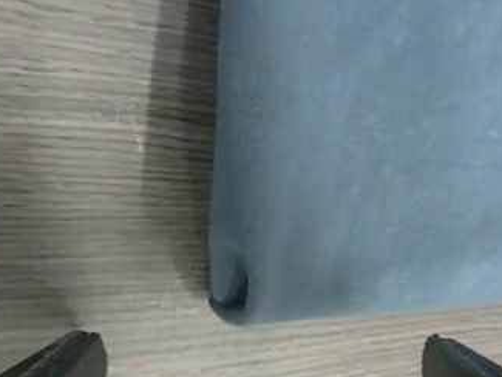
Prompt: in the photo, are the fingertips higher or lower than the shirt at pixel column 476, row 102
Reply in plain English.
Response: In the photo, the fingertips appear lower than the shirt at pixel column 476, row 102.

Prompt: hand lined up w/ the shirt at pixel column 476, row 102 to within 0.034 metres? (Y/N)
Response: N

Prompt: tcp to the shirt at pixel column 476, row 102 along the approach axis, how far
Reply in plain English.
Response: Moving straight along its axis, the tool tip reaches the level of the shirt at pixel column 476, row 102 after 5.2 centimetres.

